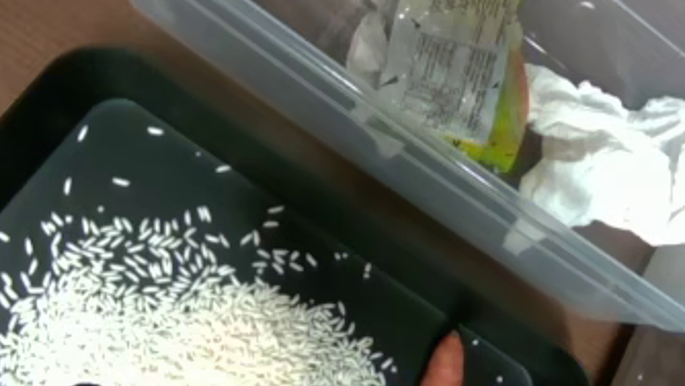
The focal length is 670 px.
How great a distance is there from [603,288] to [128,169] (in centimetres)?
21.0

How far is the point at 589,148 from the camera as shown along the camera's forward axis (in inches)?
11.56

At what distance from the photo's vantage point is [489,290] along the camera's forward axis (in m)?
0.328

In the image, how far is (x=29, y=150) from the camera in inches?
11.42

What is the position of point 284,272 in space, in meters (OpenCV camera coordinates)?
(-0.025, 0.036, 0.309)

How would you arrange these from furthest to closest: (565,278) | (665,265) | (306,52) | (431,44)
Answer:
1. (665,265)
2. (565,278)
3. (431,44)
4. (306,52)

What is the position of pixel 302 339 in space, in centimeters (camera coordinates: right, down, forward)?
(-1.7, 6.6, 30.5)

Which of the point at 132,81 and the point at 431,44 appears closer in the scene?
the point at 431,44

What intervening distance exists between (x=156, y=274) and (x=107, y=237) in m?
0.026

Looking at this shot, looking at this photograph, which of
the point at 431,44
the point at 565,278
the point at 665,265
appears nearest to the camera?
the point at 431,44

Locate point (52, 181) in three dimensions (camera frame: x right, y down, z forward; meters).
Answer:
(-0.122, -0.005, 0.298)

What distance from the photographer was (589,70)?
340 mm

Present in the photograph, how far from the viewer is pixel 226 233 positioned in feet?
1.009

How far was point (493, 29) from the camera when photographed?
26.8 cm

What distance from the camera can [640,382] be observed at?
1.088ft

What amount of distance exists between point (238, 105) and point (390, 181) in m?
0.079

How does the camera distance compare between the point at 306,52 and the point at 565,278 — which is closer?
the point at 306,52

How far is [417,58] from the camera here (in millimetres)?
272

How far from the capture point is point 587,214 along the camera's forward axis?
0.973 feet

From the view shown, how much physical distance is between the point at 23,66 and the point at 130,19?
0.162ft

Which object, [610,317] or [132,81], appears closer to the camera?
[132,81]

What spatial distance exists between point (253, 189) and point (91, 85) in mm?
81

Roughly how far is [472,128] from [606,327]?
14.0 cm
